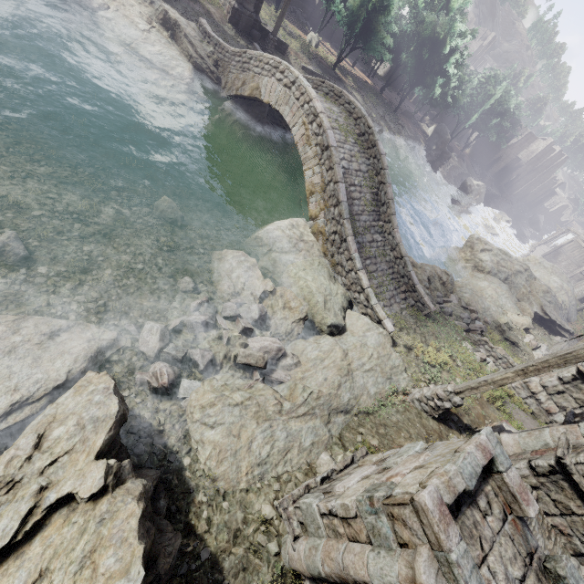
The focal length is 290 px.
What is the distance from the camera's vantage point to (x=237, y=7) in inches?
792

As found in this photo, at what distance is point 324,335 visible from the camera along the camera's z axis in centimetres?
977

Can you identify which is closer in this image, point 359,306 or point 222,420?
point 222,420

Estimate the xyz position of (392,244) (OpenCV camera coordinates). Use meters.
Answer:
(4.94, -2.35, 14.31)

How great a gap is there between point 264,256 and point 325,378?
5.68 m

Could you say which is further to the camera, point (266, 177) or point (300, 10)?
point (300, 10)

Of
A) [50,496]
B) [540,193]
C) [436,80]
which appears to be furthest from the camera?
[540,193]

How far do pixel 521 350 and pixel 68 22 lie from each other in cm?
2710

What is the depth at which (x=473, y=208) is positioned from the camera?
4228cm

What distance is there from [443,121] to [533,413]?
252ft

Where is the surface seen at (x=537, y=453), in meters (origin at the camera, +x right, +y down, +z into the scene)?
(6.18, 4.05, 7.34)

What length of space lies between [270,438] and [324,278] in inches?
250

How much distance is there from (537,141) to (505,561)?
291 ft

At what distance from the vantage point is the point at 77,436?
4102mm

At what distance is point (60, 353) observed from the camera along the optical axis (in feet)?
19.6

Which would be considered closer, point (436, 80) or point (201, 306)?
point (201, 306)

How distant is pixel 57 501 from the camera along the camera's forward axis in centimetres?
350

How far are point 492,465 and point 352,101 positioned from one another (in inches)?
625

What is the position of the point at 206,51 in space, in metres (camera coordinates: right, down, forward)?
(-4.68, -13.20, 16.03)

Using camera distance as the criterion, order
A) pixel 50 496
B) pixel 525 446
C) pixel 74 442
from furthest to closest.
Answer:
pixel 525 446
pixel 74 442
pixel 50 496

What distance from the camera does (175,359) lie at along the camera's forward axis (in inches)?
279

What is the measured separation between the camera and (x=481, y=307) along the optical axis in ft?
55.6

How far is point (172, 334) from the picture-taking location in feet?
25.6
